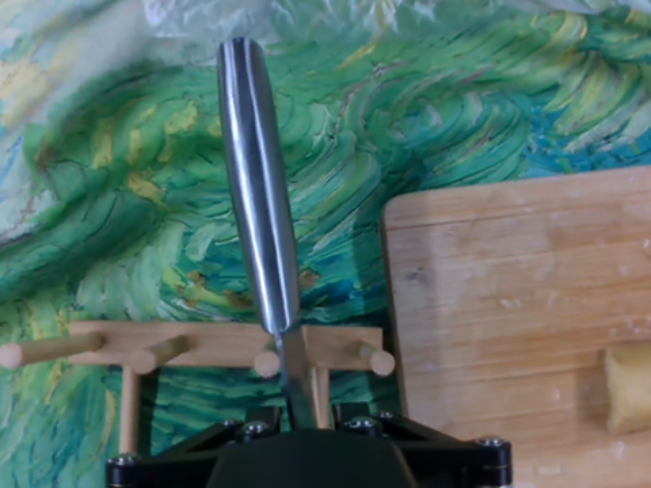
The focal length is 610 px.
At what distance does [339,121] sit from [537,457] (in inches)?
7.82

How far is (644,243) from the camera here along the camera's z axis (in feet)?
1.04

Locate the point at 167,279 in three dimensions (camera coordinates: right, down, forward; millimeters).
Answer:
(-83, 19, 319)

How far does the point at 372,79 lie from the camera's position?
332 mm

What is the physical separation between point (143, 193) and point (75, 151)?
0.04 meters

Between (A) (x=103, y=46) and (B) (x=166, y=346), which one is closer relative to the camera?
(B) (x=166, y=346)

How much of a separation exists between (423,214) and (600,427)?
13.8cm

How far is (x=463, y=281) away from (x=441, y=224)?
31mm

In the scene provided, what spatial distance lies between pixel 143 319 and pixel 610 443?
0.805 ft

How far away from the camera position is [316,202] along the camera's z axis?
0.32 m

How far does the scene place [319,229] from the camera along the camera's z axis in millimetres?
319

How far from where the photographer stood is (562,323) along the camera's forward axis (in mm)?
311

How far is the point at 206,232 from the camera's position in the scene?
0.32m

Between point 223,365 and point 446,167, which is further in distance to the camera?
point 446,167

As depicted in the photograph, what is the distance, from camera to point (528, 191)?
31.7 centimetres

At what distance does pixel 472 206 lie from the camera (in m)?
0.32

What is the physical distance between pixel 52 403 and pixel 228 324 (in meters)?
0.10

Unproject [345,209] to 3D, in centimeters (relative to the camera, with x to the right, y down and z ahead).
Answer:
(1.0, -1.8, 32.1)

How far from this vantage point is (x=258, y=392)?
0.32 meters

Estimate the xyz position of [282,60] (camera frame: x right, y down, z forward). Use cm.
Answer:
(-2.3, -9.9, 33.0)

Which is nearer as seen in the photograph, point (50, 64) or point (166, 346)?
point (166, 346)
